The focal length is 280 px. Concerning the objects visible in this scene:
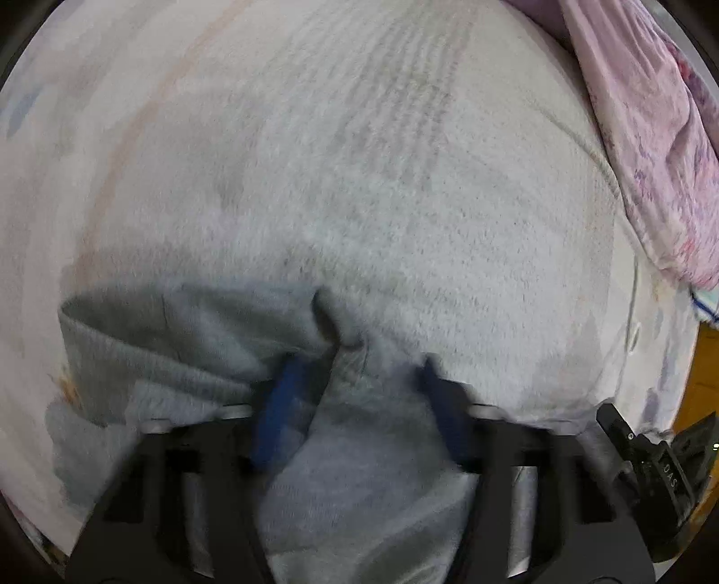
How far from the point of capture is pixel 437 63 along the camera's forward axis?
112 mm

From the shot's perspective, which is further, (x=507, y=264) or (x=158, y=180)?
(x=507, y=264)

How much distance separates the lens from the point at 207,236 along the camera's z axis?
95 millimetres

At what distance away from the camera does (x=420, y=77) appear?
0.363ft

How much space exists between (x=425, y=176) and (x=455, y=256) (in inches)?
1.53

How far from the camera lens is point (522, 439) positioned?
0.197 ft

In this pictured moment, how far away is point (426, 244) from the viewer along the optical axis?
0.377 ft

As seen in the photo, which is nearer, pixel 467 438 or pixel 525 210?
pixel 467 438

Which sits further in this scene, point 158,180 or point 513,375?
point 513,375

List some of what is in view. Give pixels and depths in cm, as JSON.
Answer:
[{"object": "pale bed cover", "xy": [360, 157], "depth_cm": 10.7}, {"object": "grey hooded sweatshirt", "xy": [189, 351], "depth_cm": 9.4}]

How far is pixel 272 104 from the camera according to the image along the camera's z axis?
0.097 m

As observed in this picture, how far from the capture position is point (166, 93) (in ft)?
0.274

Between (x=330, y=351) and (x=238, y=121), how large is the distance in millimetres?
107

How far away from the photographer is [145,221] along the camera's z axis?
8.8cm

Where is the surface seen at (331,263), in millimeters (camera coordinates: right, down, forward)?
(-11, -10, 107)

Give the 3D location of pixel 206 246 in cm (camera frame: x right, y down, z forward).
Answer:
(-6.1, -1.6, 9.5)

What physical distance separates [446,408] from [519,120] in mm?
167

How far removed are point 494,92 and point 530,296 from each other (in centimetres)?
12.5
